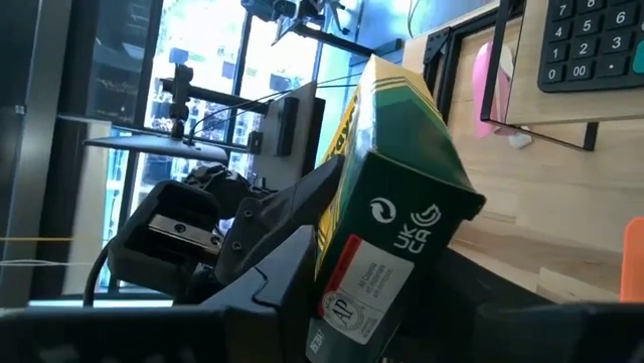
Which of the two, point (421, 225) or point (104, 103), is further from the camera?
point (104, 103)

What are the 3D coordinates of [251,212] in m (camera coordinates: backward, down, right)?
(-0.183, 0.017, -0.043)

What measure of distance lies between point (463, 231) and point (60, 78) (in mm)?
3473

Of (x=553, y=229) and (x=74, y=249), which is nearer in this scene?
(x=553, y=229)

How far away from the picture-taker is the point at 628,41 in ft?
0.758

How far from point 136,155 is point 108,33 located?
1119mm

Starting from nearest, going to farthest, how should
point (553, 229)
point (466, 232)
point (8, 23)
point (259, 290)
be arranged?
point (259, 290) < point (553, 229) < point (466, 232) < point (8, 23)

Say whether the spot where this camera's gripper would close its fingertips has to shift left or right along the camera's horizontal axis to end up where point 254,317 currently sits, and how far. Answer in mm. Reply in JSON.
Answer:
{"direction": "left", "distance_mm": 21}

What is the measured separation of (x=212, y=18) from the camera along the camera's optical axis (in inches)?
129.75

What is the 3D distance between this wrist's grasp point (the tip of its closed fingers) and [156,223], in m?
0.124

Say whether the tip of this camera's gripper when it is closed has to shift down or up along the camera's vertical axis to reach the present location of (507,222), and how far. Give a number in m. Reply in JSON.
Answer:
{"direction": "down", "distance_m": 0.040}

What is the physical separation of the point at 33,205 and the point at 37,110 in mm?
794

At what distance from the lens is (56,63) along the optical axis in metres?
2.720

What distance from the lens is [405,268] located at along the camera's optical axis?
0.246 ft

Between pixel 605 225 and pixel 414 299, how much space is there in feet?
1.345

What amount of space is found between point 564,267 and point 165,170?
340.0 cm

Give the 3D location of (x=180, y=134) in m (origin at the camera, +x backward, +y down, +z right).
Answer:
(-0.958, -0.141, -0.434)

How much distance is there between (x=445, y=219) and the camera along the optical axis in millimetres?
69

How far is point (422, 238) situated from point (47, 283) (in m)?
3.817

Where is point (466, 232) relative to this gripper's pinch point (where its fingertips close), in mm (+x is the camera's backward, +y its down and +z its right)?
(-430, 64, 218)

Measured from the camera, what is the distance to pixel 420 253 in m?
0.073

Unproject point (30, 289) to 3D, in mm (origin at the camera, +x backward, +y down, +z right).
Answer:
(-2763, 916, -2543)

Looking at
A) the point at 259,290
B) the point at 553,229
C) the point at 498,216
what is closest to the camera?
the point at 259,290

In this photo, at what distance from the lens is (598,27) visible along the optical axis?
248 millimetres

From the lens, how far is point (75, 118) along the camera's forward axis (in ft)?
9.470

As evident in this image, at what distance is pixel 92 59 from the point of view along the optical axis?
2.901 meters

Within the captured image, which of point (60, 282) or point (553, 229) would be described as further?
point (60, 282)
